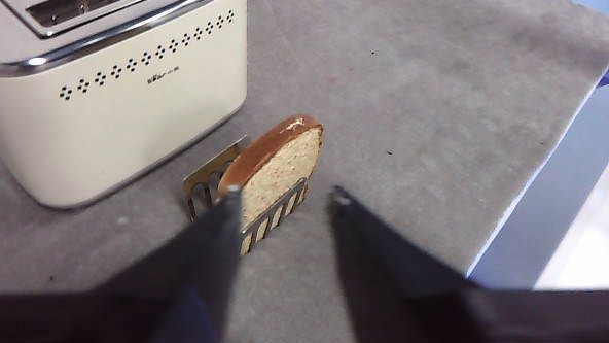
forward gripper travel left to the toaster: 0.225 m
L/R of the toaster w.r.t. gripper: left
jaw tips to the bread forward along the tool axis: 0.184 m
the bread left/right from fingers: left by 0.004 m
